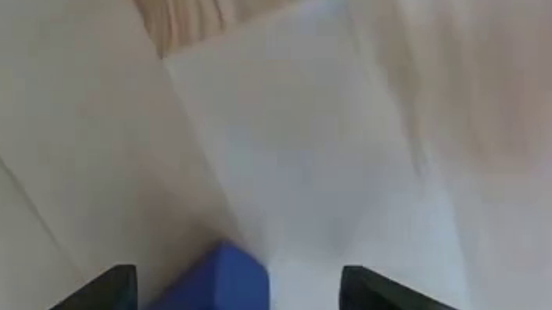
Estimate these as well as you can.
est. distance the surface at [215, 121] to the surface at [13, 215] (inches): 2
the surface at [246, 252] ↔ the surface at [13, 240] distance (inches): 2
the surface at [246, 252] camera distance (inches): 5
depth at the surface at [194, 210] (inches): 4
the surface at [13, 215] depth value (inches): 4
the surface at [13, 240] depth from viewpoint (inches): 5
